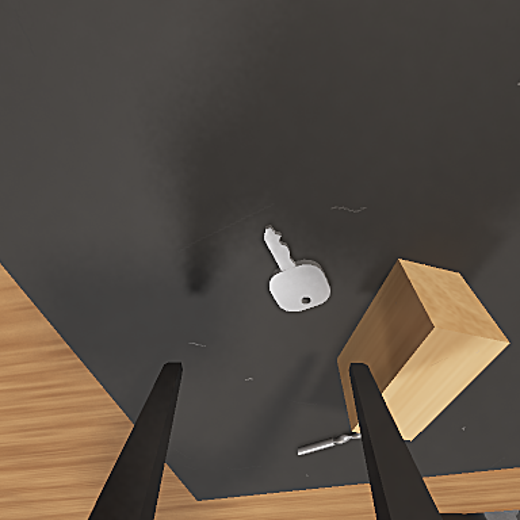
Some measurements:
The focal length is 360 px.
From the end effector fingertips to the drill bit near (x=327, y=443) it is 114 millimeters.
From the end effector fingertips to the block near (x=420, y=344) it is 54 millimeters.
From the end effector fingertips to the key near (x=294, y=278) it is 35 millimeters.
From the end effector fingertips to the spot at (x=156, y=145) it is 85 millimeters.
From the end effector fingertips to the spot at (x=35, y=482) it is 235 millimeters.
